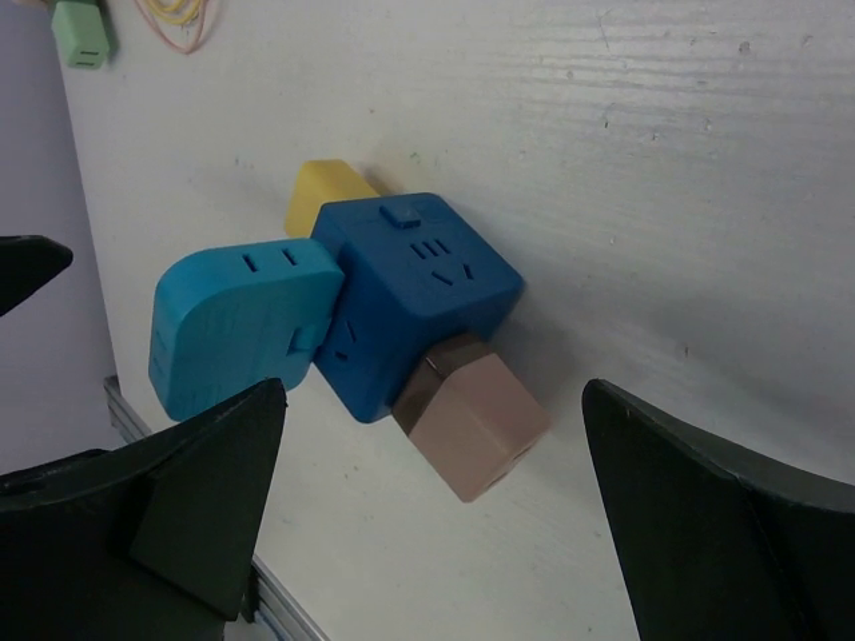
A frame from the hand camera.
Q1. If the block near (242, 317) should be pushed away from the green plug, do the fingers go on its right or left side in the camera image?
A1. left

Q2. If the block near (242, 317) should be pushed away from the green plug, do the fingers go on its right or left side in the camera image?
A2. left

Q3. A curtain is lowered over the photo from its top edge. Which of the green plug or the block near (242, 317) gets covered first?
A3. the green plug

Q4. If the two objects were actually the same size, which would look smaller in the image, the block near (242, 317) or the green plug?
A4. the green plug

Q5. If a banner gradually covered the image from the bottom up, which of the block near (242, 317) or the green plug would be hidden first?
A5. the block

